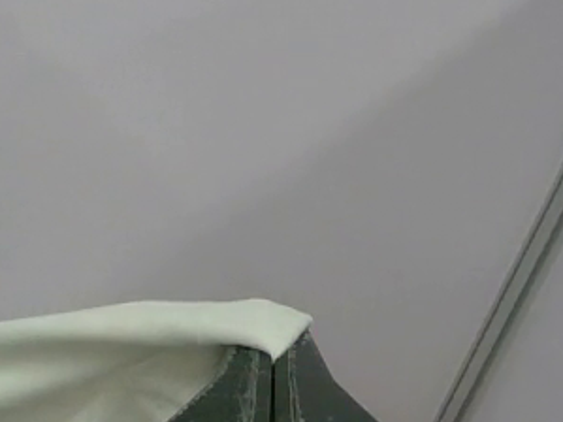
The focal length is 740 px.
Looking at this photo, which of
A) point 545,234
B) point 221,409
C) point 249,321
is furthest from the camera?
point 545,234

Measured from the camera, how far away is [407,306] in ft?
2.794

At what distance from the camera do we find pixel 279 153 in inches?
31.22

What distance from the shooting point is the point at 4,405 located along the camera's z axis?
0.147 m

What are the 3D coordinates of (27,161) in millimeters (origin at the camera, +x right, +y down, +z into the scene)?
(-280, -55, 811)

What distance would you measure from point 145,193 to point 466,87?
1.183 ft

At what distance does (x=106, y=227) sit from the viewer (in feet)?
2.741

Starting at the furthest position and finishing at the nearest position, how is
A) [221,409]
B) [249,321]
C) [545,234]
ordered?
[545,234] → [249,321] → [221,409]

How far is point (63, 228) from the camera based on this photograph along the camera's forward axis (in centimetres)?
83.9

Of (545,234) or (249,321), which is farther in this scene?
(545,234)

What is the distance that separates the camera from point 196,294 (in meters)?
0.861

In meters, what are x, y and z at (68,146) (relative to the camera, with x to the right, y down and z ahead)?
(-0.231, -0.070, 0.802)

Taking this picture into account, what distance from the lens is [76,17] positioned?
2.466ft

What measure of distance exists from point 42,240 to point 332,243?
333 millimetres

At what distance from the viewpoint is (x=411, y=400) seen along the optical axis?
90.1cm

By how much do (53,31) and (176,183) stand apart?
201 mm

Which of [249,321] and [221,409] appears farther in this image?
[249,321]

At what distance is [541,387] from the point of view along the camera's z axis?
739 mm

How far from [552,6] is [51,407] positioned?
69.6 centimetres

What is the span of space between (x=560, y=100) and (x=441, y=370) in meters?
0.343

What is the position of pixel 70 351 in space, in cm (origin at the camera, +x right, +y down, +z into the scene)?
(-4.1, 2.8, 14.4)
